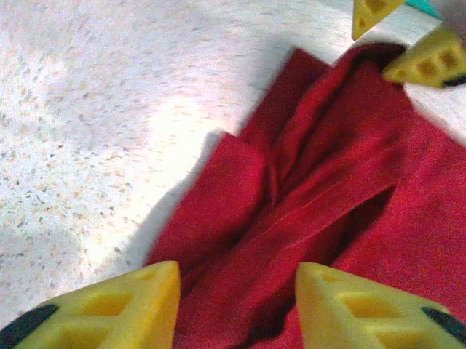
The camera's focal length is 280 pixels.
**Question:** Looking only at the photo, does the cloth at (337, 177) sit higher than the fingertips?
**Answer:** yes

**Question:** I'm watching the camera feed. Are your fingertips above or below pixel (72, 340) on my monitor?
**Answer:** above

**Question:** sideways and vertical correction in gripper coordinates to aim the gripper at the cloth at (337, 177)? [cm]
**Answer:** right by 7.1, down by 2.1

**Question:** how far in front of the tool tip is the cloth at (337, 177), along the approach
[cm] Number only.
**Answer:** 11.2

